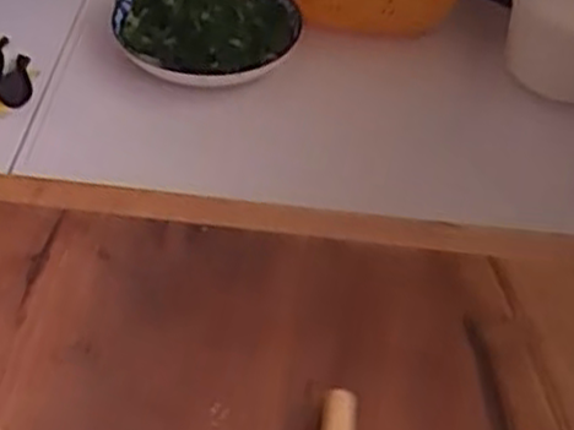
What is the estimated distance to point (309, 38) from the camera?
3.199 feet

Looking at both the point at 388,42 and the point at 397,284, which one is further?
the point at 388,42

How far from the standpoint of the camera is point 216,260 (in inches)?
26.52

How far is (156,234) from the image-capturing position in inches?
26.65

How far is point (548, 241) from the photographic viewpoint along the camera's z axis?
696 millimetres

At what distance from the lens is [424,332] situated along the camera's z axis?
0.634 meters

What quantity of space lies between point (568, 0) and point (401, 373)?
1.339 feet

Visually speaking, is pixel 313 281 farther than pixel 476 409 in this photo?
Yes

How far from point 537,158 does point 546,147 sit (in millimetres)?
17

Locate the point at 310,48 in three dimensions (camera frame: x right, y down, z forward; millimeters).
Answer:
(26, -180, 986)

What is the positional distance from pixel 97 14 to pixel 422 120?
1.254 ft

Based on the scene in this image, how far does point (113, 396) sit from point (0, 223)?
180 mm

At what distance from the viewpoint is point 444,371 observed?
0.612m

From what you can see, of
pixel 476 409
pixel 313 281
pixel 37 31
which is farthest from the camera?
pixel 37 31

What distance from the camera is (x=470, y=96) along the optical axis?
95.1 centimetres

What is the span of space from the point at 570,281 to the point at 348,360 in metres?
0.174

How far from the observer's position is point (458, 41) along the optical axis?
2.909ft

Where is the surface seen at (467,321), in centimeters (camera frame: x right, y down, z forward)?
(12.2, 7.2, 64.0)

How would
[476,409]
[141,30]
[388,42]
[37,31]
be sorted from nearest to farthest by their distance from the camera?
1. [476,409]
2. [141,30]
3. [388,42]
4. [37,31]

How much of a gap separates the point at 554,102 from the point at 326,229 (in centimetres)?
33.4

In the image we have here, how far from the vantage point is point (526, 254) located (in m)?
0.679

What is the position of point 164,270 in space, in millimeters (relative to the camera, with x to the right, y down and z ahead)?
(-89, 40, 669)

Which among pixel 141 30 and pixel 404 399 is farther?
pixel 141 30
